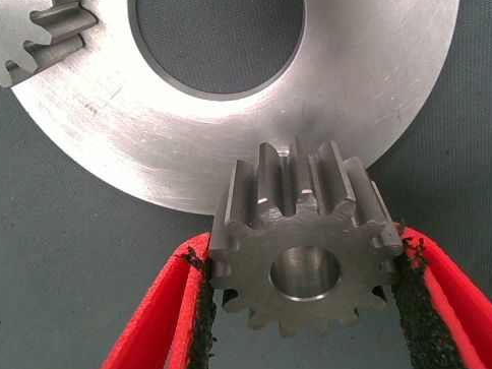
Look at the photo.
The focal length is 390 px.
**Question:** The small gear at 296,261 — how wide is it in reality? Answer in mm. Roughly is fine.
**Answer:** About 38 millimetres across.

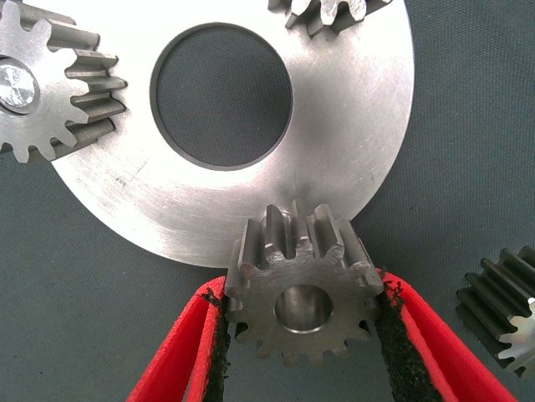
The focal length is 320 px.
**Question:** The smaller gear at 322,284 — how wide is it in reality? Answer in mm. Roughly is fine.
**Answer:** About 39 millimetres across.

